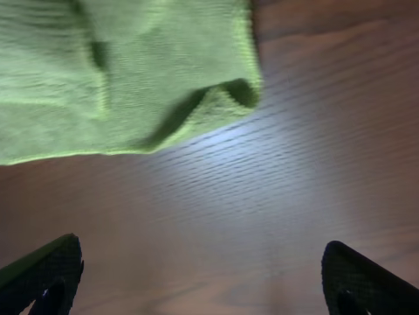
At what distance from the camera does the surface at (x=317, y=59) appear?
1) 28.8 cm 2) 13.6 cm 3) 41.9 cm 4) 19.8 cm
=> 2)
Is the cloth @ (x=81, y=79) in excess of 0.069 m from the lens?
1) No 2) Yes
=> 2)
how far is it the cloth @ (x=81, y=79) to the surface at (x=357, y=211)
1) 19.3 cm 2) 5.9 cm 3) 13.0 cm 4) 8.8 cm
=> 1)
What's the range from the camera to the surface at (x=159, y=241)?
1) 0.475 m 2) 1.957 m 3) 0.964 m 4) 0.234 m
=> 4)
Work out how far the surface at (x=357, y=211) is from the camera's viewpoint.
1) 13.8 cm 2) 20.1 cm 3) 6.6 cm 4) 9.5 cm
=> 2)
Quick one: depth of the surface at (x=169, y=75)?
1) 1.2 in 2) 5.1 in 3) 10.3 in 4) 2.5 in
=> 2)
